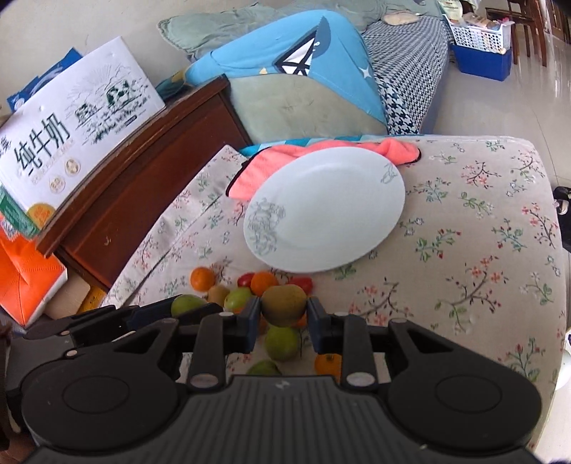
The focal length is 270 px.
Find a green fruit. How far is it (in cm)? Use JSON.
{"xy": [282, 340], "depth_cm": 20.8}
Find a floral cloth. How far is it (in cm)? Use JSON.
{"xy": [470, 263], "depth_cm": 20.0}
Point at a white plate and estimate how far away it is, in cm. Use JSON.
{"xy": [322, 211], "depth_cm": 31.7}
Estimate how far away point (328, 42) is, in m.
0.323
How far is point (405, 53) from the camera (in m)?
0.601
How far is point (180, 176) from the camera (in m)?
0.473
